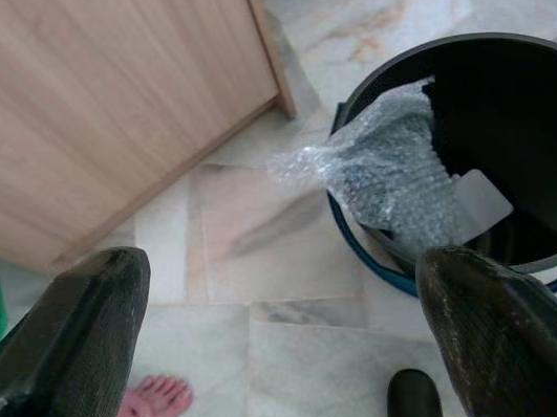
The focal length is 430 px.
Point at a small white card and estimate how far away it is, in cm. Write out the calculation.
Position in the image: (485, 205)
Edges: (456, 181), (489, 227)
Size in pixels = sqrt((489 - 456)^2 + (227 - 181)^2) = 57 px
Physical size: about 8.8 cm
Distance = focal length * physical size / size in pixels = 430 * 8.8 / 57 = 66.4 cm
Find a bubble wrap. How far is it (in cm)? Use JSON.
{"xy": [380, 167], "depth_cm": 48.9}
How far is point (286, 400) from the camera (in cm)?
67.7
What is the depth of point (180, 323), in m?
0.78
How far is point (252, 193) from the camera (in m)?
0.84
